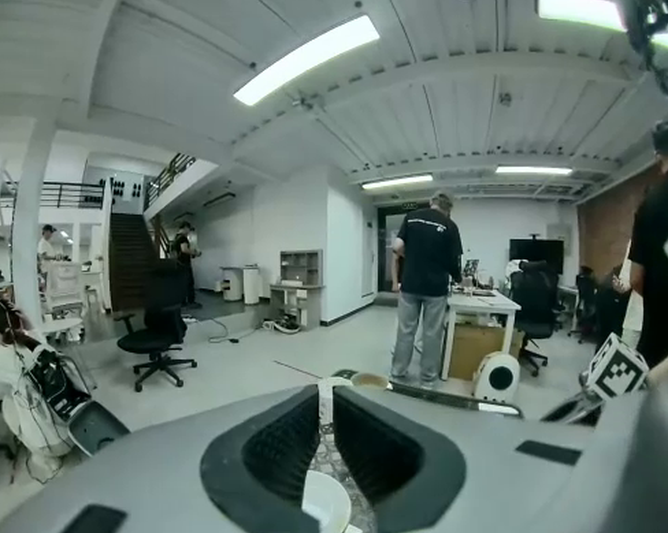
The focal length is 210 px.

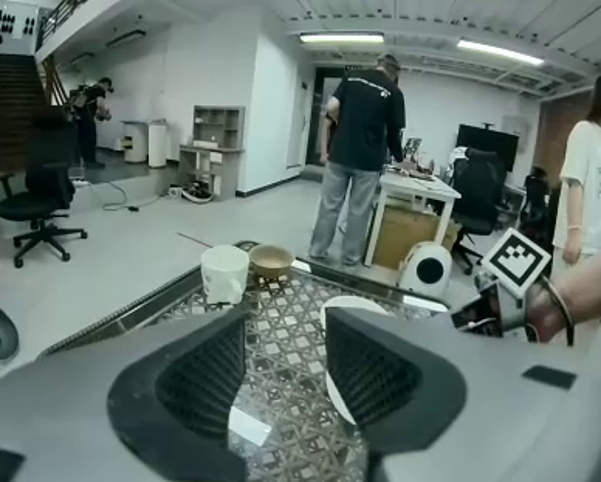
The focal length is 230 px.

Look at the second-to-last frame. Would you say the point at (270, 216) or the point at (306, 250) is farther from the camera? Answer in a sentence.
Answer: That's the point at (270, 216).
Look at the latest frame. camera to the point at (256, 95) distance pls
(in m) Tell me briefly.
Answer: 2.79 m from the camera.
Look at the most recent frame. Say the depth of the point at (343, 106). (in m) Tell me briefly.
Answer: About 1.36 m from the camera.
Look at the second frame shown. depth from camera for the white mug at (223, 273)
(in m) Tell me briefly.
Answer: Looks like 0.44 m.
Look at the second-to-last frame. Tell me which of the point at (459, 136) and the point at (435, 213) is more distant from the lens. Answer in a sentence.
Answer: That's the point at (459, 136).
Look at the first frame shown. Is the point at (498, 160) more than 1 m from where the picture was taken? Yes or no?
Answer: Yes
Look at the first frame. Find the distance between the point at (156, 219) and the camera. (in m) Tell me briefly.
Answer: 4.71 m.
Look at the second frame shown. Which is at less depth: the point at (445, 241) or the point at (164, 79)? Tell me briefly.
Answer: Should be the point at (445, 241).
